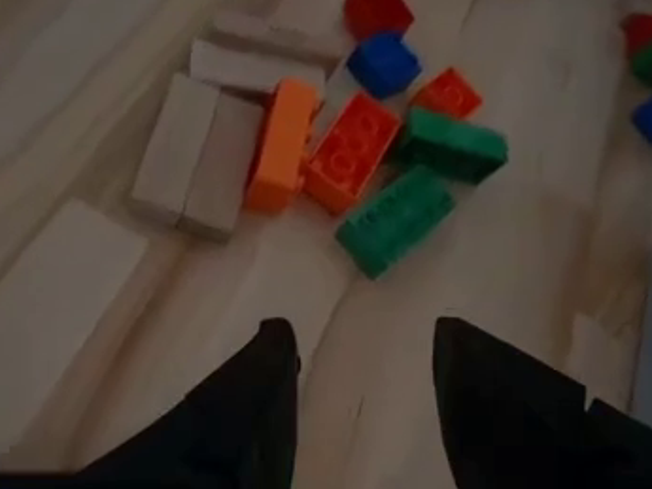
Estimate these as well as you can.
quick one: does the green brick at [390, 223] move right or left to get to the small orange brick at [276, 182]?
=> Left
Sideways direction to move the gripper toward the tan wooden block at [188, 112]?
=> Left
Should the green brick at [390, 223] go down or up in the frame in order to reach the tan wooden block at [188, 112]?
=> Up
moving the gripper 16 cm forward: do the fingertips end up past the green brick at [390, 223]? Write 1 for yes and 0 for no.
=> 0
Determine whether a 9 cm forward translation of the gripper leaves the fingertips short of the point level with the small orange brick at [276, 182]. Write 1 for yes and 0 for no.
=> 1
